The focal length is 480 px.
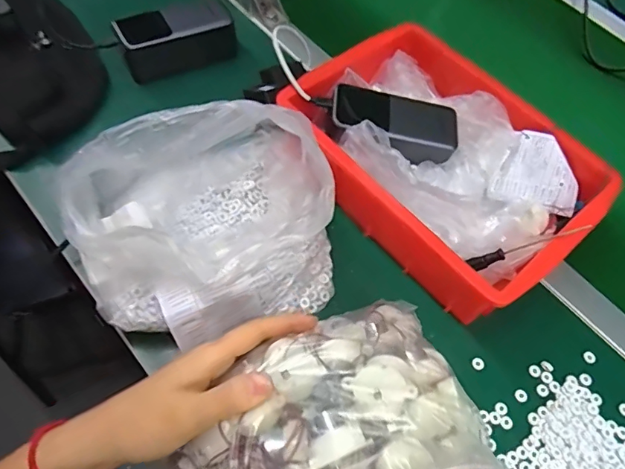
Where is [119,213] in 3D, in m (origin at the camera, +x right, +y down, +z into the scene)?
(-0.163, -0.017, 0.427)

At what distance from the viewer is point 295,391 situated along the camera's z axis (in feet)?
0.975

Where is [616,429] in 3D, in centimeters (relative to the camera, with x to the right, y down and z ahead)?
(27.1, 17.4, 39.8)

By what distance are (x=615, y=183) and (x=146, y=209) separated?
432 mm

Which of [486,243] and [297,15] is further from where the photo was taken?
[297,15]

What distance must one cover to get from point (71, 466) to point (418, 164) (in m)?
0.383

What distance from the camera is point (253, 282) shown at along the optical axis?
414 mm

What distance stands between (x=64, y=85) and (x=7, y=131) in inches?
3.11

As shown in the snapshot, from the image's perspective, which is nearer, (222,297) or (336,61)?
(222,297)

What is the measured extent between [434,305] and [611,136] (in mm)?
662

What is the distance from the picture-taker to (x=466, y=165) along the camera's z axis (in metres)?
0.469

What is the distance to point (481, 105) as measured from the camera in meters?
0.483

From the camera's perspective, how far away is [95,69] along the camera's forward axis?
553 mm

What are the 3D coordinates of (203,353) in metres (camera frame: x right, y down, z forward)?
(-0.072, 0.080, 0.326)

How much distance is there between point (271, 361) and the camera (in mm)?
323

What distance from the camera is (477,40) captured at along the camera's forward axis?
34.96 inches

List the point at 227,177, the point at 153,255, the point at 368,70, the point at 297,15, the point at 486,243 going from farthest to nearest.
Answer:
the point at 297,15 > the point at 368,70 > the point at 227,177 > the point at 486,243 > the point at 153,255

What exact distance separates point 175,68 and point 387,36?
25.3 centimetres

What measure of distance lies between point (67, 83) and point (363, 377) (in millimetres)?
476

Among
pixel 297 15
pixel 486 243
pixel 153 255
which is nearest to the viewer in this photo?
pixel 153 255

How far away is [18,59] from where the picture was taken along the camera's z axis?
0.586 metres

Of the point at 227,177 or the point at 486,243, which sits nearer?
the point at 486,243

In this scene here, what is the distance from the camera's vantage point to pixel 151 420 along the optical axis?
295 millimetres
